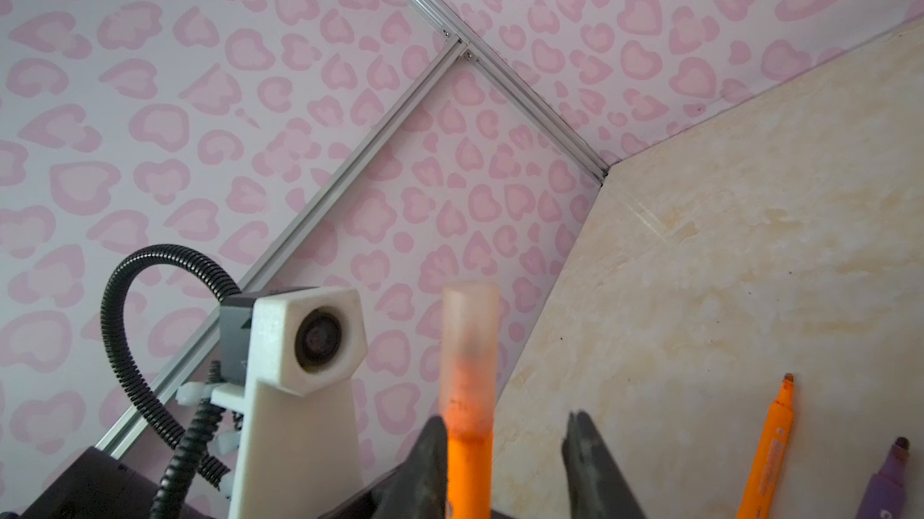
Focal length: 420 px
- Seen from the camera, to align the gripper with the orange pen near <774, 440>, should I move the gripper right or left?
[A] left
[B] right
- [B]
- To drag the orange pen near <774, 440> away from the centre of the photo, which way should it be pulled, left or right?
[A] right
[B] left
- [A]
